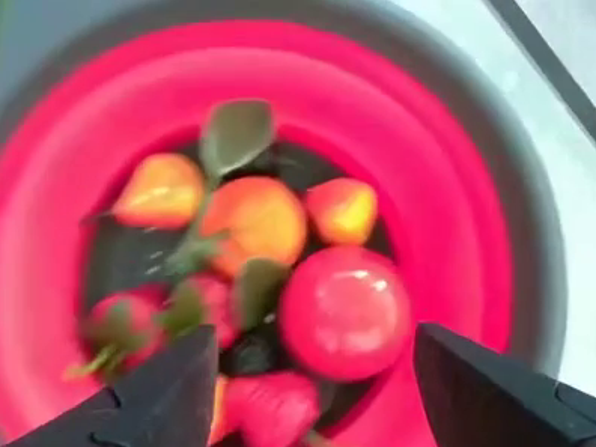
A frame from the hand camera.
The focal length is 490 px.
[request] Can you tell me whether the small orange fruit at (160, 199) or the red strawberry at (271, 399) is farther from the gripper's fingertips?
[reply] The small orange fruit
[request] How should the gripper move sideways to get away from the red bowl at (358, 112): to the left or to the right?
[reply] Left
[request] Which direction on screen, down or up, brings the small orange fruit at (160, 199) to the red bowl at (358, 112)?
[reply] Up
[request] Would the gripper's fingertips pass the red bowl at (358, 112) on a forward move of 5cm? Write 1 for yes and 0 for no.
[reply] 0
